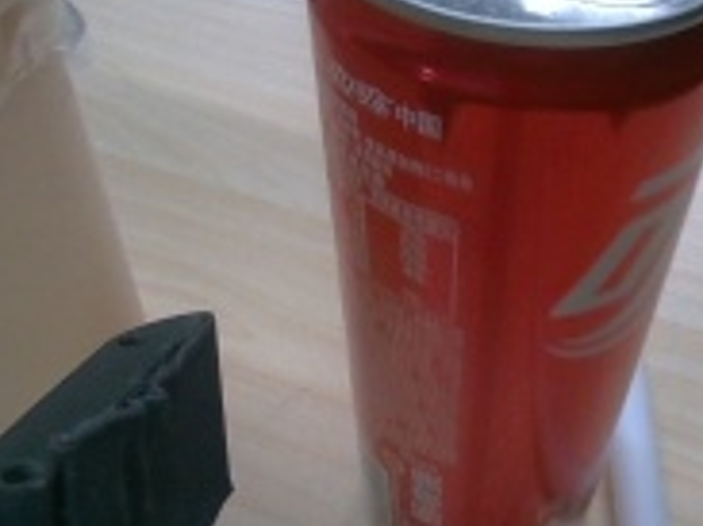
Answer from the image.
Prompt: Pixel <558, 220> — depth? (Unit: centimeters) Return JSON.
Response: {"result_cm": 10.8}

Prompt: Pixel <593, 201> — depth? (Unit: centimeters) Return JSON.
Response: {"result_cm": 10.6}

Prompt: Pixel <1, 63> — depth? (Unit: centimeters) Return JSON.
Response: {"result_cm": 12.6}

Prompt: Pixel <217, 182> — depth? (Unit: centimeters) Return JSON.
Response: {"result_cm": 29.3}

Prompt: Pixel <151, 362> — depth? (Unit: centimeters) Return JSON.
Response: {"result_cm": 8.3}

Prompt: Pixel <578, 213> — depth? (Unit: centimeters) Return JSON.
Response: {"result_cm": 10.7}

